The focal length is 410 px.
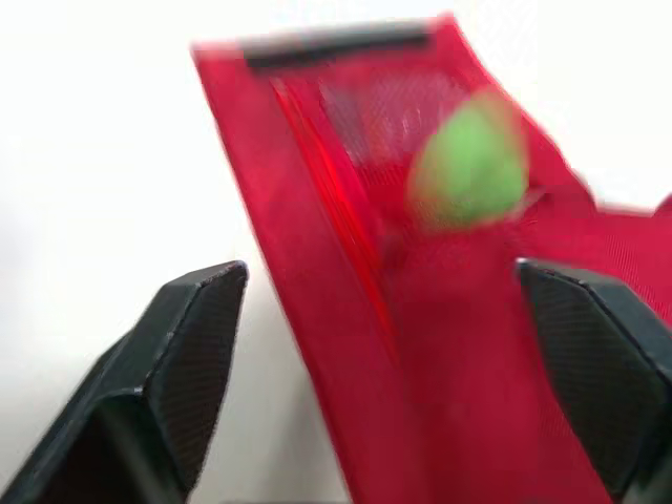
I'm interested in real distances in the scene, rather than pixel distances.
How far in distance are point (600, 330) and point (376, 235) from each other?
89 millimetres

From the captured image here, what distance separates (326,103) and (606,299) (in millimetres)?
150

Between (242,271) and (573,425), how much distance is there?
0.253 feet

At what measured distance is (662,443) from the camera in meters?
0.057

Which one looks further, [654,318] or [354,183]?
[354,183]

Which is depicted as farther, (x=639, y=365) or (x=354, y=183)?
(x=354, y=183)

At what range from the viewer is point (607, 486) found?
0.068 m

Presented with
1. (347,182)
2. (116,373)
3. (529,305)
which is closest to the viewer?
(116,373)

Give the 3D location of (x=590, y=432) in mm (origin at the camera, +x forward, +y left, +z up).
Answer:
(72, -46, -33)

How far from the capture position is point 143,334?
0.208ft

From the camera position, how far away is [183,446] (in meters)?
0.065

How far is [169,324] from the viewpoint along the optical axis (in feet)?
0.212

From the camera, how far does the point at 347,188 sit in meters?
0.162

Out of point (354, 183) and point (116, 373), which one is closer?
point (116, 373)

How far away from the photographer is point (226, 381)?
84mm

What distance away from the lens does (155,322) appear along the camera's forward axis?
66 mm

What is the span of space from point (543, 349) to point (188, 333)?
0.074 m

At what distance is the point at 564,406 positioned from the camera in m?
0.081

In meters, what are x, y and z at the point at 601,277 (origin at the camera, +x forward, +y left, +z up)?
(0.076, -0.050, -0.006)

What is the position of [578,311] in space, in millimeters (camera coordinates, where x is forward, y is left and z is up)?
(75, -45, -12)

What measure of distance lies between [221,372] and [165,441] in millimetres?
21

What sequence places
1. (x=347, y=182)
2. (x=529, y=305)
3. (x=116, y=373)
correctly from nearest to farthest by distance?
(x=116, y=373)
(x=529, y=305)
(x=347, y=182)
